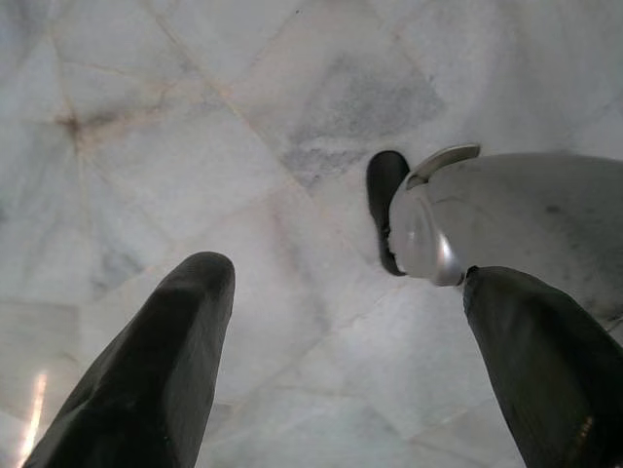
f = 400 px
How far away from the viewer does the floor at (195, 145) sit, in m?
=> about 0.629 m
